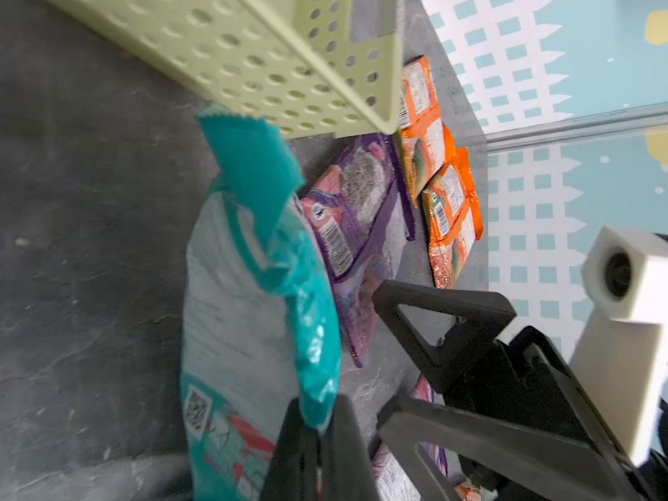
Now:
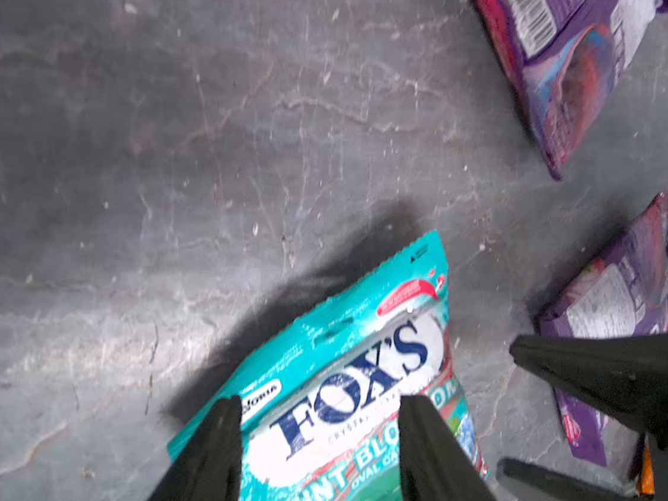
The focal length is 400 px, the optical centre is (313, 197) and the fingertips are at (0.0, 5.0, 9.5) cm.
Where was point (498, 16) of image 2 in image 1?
[316, 248]
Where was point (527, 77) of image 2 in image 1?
[336, 290]
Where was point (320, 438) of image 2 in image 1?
out of view
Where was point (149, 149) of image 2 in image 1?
[7, 379]
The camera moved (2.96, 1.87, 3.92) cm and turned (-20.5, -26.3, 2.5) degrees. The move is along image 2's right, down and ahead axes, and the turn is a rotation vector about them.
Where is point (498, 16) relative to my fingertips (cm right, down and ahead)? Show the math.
Match in image 1: (316, 248)
Lens distortion: small, but non-square pixels can throw off triangulation
Estimated depth ~ 19.0 cm
Right of the camera ~ 8.8 cm
Down from the camera ~ -8.1 cm
From the fingertips = (right, down, depth) - fingertips = (8.8, -8.1, 19.0) - (0.0, 5.0, 9.5) = (8.8, -13.1, 9.5) cm
Between the fingers? no
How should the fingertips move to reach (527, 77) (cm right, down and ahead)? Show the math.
Match in image 1: (336, 290)
Lens distortion: small, but non-square pixels can throw off triangulation
Estimated depth ~ 20.0 cm
Right of the camera ~ 10.7 cm
Down from the camera ~ -5.6 cm
From the fingertips = (right, down, depth) - fingertips = (10.7, -5.6, 20.0) - (0.0, 5.0, 9.5) = (10.7, -10.6, 10.5) cm
Between the fingers? no
